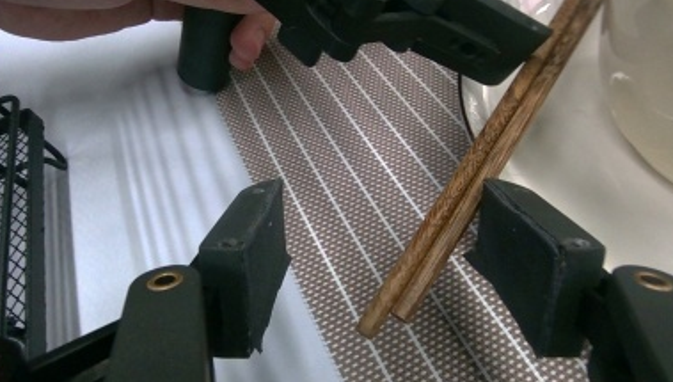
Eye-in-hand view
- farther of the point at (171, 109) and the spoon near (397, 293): Not visible.
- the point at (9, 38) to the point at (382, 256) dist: 0.276 m.
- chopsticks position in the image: (473, 176)
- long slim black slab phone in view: No.
